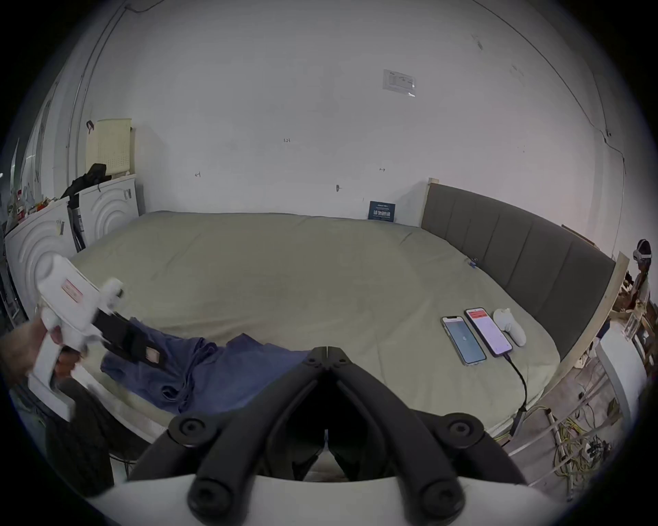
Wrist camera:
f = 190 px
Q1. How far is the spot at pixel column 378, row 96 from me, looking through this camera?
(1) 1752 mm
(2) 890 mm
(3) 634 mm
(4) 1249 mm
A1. 2

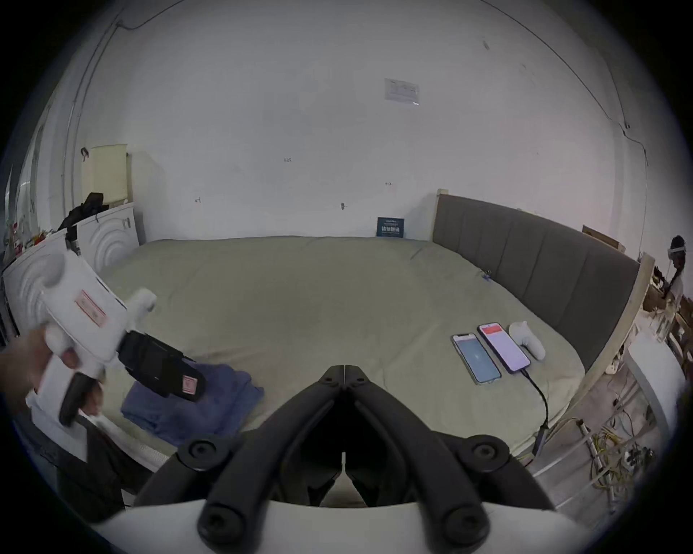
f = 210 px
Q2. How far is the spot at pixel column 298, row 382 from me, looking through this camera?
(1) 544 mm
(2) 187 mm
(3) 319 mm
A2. 3

